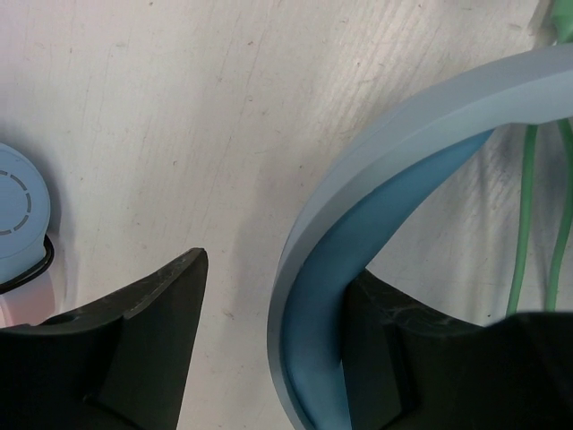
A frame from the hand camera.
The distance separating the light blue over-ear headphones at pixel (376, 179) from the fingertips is 8.3 centimetres.
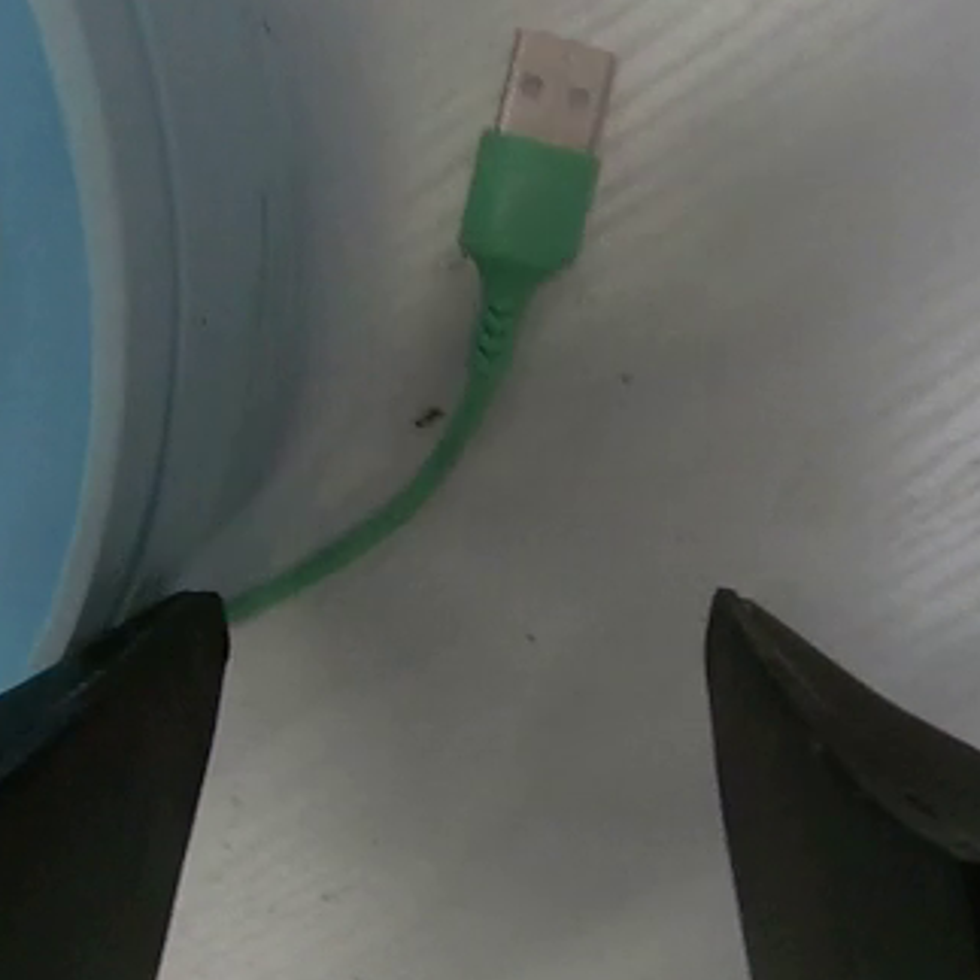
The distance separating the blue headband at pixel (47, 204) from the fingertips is 6.9 centimetres.
